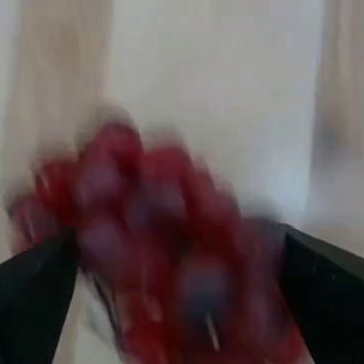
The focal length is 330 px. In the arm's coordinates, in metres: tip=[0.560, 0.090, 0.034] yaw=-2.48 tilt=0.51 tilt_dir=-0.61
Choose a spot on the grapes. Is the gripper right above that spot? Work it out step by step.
Grapes: pixel (150, 252)
Where the gripper would land: (176, 240)
Error right in the image ≈ -0.007 m
Error up in the image ≈ -0.003 m
Image right, in the arm's axes = (cos(yaw), sin(yaw)) = (cos(-2.48), sin(-2.48)) = (-0.789, -0.614)
Image up, in the arm's axes = (-sin(yaw), cos(yaw)) = (0.614, -0.789)
Move = error right · image right + error up · image up = -0.007 · (-0.789, -0.614) + (-0.003) · (0.614, -0.789) = (0.004, 0.007) m
New position = tip + move = (0.560, 0.090) + (0.004, 0.007) = (0.564, 0.097) m
Distance to move = √(0.004² + 0.007²) = 0.008 m
Lined up (within 0.02 m)? 0.008 < 0.02, so yes
